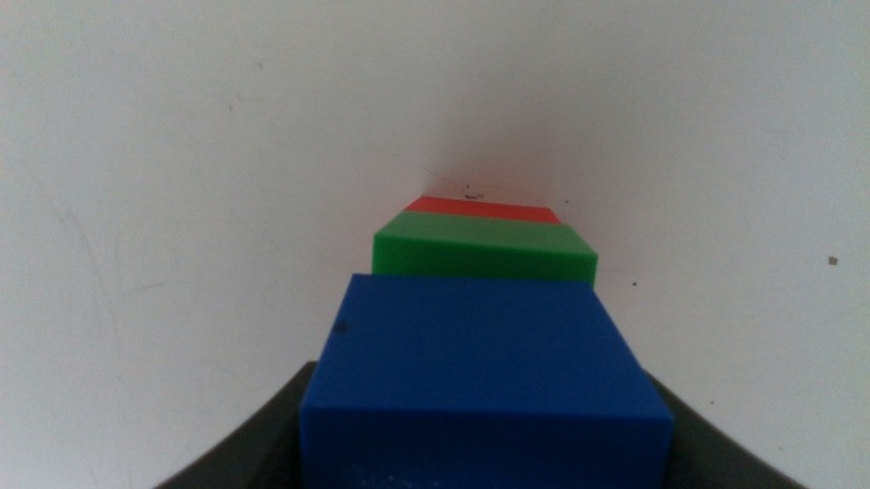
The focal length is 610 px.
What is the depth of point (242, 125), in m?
0.233
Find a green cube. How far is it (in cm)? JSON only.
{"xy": [442, 245], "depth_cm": 14.1}
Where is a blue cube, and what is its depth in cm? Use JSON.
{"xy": [481, 389], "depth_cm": 9.4}
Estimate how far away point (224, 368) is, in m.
0.248
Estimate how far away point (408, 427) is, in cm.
8.8
